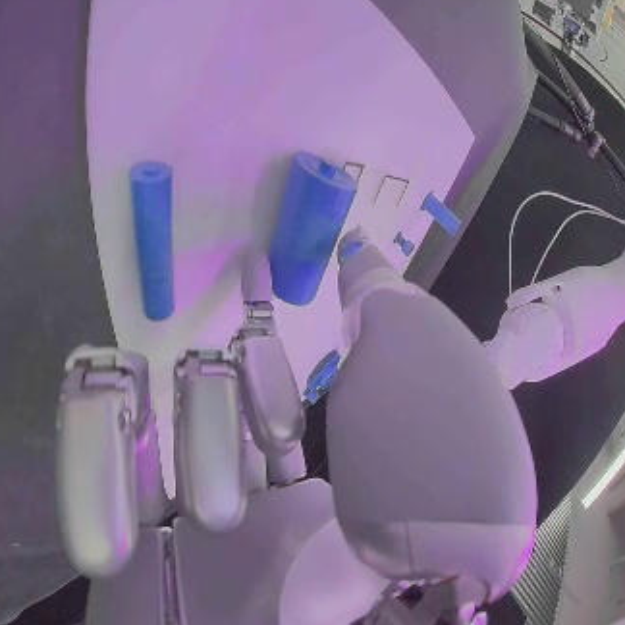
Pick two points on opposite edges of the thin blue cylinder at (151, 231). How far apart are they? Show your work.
True size ≈ 4.9 cm
Opposite edges: (151, 163), (151, 319)
Apparent size = 319 - 163 = 156 px
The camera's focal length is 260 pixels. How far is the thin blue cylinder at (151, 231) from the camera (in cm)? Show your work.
Depth = focal length · true size / apparent size = 260 · 4.9 / 156 = 8.2 cm
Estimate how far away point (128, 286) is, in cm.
9.3
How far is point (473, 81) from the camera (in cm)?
17.9
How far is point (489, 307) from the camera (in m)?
0.649
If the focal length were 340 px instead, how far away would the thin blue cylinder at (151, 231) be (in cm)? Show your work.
Depth = focal length · true size / apparent size = 340 · 4.9 / 156 = 10.7 cm
